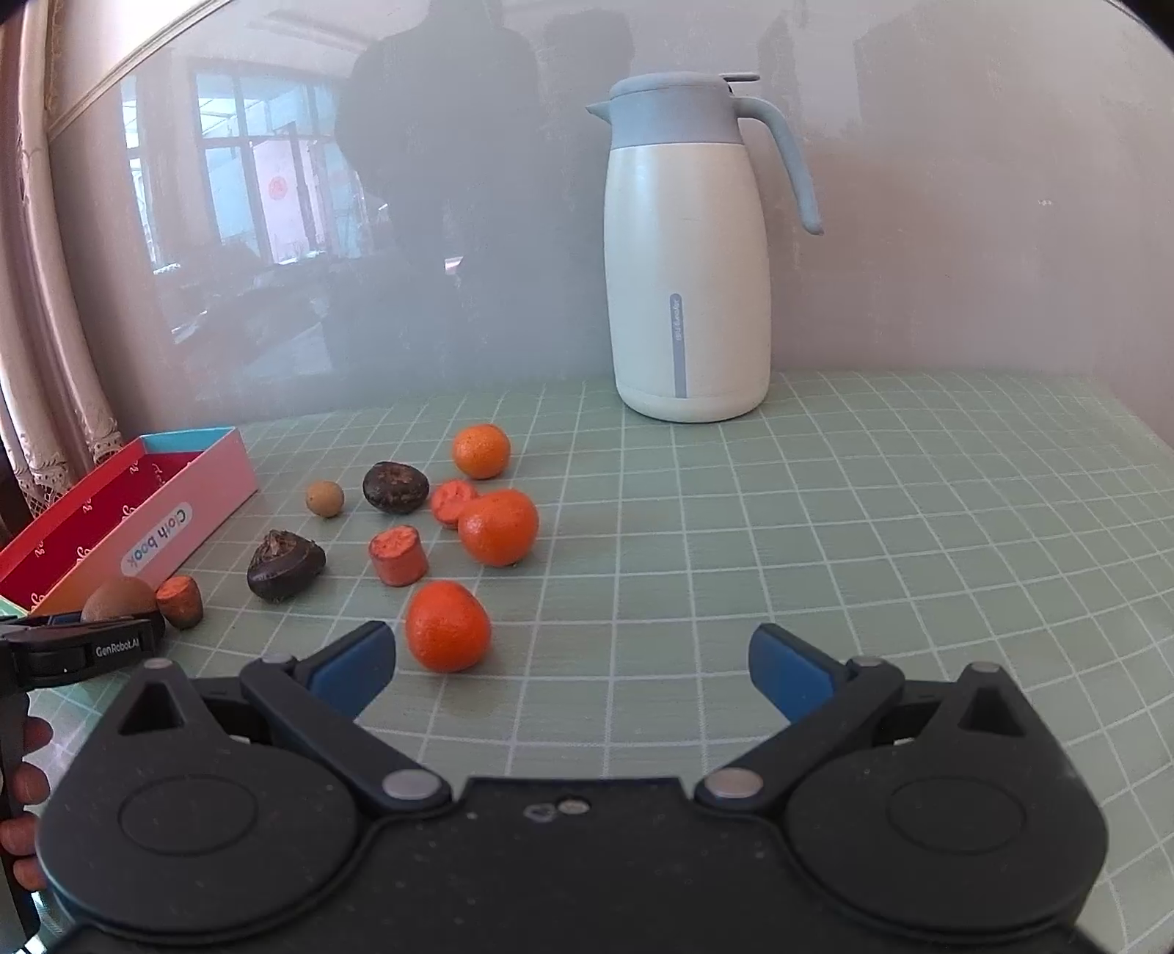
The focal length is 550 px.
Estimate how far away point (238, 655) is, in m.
0.26
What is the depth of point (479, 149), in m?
0.44
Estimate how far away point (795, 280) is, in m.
0.47
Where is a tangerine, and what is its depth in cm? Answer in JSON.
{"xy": [448, 626], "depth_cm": 22.3}
